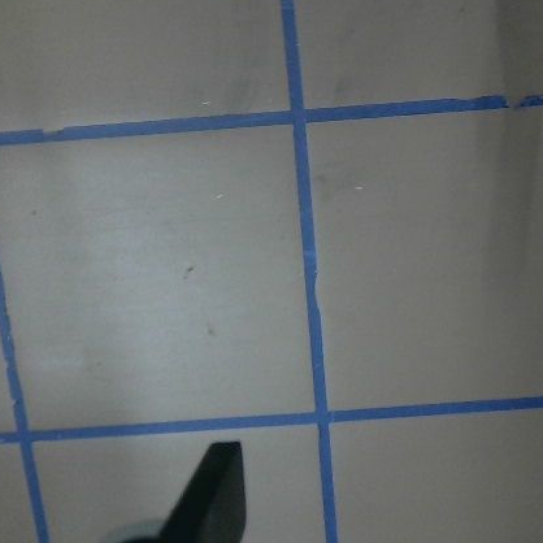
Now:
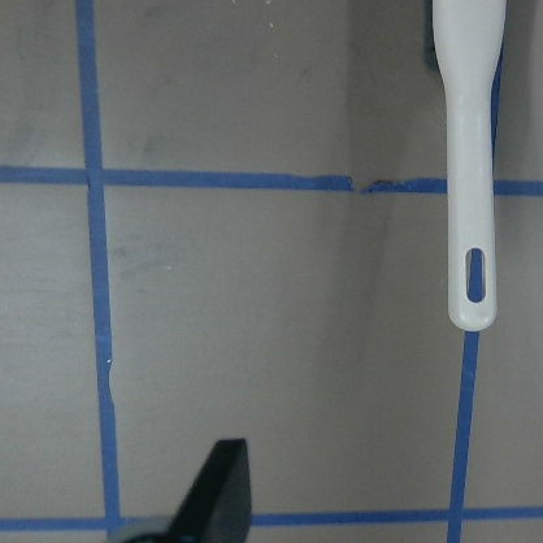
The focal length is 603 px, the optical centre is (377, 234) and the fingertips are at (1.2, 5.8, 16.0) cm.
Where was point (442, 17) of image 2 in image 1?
out of view
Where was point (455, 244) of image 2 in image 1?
out of view
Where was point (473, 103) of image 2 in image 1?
out of view
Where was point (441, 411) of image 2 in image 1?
out of view
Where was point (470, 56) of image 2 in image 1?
out of view
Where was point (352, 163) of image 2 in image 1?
[505, 83]
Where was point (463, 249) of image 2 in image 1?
out of view
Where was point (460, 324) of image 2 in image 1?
out of view
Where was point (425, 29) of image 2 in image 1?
out of view
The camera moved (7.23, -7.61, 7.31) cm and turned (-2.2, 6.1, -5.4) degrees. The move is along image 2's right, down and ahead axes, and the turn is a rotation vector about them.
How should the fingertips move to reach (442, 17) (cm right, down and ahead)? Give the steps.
Same point in image 1: out of view, so can't triangulate
Estimated depth ≈ 30.6 cm
Right of the camera = (x - centre x) * depth / focal length = (442 - 377) * 30.6 / 603 = 3.3 cm
Down from the camera = (y - centre y) * depth / focal length = (17 - 234) * 30.6 / 603 = -11.0 cm
Offset = (right, down, depth) - fingertips = (3.3, -11.0, 30.6) - (1.2, 5.8, 16.0) = (2.1, -16.8, 14.6) cm
Is that point where the fingertips would close? no
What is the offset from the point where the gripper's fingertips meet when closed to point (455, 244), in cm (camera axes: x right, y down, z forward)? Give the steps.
Same point in image 1: out of view, so can't triangulate
Estimated depth ≈ 30.8 cm
Right of the camera = (x - centre x) * depth / focal length = (455 - 377) * 30.8 / 603 = 4.0 cm
Down from the camera = (y - centre y) * depth / focal length = (244 - 234) * 30.8 / 603 = 0.5 cm
Offset = (right, down, depth) - fingertips = (4.0, 0.5, 30.8) - (1.2, 5.8, 16.0) = (2.8, -5.3, 14.8) cm
Is that point where the fingertips would close? no
